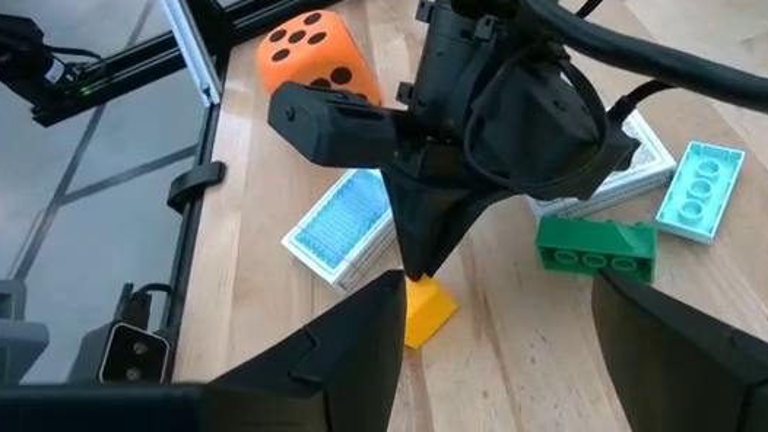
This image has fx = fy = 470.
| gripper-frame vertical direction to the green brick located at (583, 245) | down |
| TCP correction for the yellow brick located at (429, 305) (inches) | 1.0 left, 3.9 down |
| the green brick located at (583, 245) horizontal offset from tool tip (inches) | 2.4 right |
